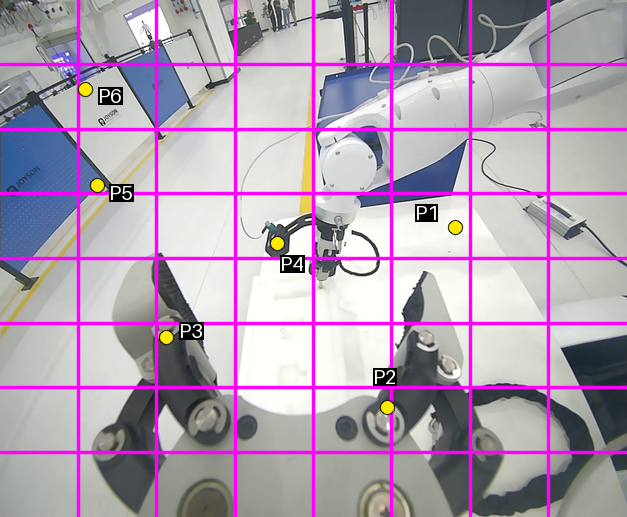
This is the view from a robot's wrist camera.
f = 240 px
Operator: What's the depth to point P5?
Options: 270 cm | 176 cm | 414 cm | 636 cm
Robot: 270 cm
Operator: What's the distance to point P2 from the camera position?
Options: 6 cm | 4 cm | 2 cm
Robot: 6 cm
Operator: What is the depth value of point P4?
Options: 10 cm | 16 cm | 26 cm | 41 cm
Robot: 41 cm
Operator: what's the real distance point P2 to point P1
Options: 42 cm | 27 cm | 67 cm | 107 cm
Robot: 67 cm
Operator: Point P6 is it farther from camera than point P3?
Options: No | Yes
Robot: Yes
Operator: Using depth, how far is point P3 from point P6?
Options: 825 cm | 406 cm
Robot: 406 cm
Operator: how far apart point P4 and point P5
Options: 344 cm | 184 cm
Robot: 344 cm
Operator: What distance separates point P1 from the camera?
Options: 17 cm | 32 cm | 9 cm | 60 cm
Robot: 60 cm
